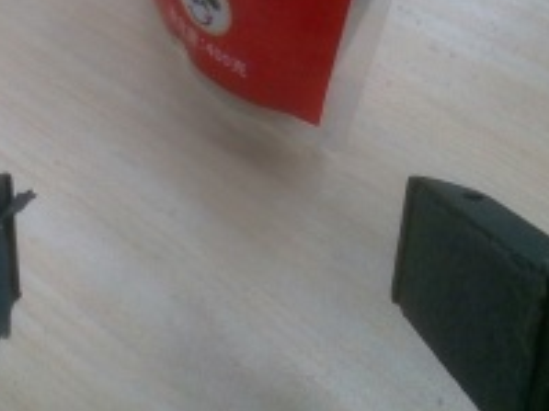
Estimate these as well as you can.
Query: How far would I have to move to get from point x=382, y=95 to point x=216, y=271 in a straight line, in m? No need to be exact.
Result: 0.08 meters
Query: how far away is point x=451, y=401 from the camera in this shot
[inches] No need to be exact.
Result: 6 inches
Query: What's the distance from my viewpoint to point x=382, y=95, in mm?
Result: 190 millimeters
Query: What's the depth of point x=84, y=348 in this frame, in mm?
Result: 138 millimeters
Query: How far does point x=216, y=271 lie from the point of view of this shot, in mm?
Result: 154 millimeters
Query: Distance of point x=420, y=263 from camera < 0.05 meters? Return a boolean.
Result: False
